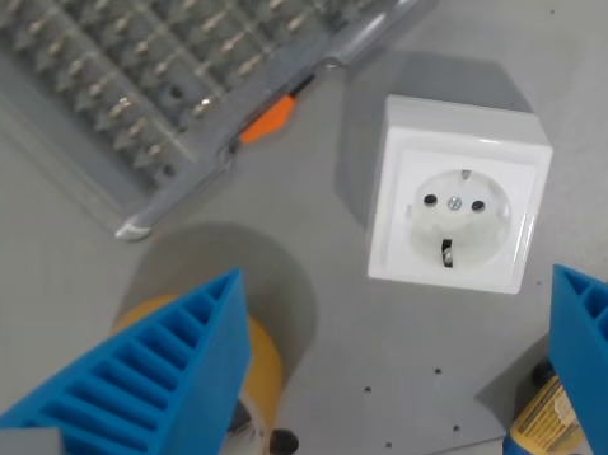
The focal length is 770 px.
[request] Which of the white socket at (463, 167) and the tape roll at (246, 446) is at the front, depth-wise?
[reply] the white socket
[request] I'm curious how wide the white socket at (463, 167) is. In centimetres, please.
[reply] 6.2 cm
